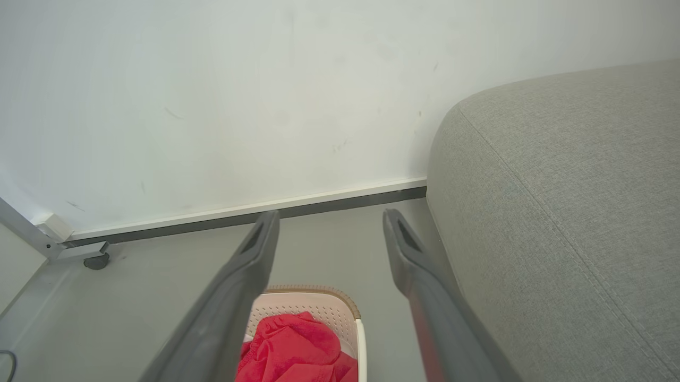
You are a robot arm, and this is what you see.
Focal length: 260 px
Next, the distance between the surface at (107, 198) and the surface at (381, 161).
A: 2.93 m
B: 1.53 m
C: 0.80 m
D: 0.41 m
C
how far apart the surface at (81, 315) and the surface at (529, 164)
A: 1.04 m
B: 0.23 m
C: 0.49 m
A
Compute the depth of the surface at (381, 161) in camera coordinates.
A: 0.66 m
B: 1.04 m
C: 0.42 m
A
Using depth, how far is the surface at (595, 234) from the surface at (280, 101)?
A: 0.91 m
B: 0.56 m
B
